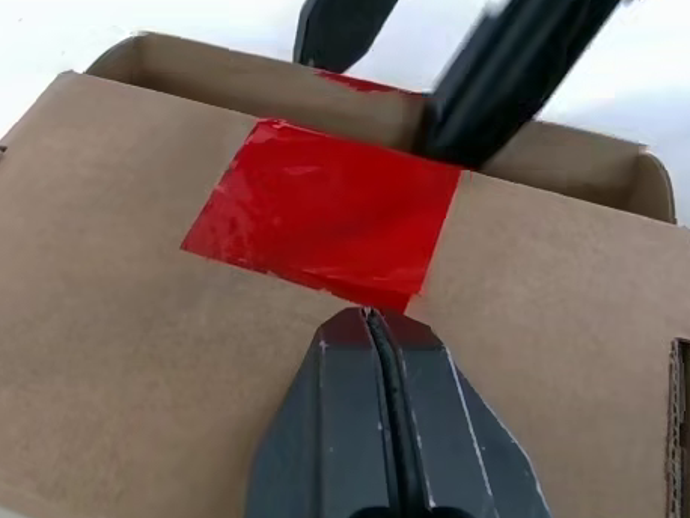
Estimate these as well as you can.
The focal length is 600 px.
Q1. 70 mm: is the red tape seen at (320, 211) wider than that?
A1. no

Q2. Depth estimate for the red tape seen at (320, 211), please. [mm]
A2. Roughly 123 mm.

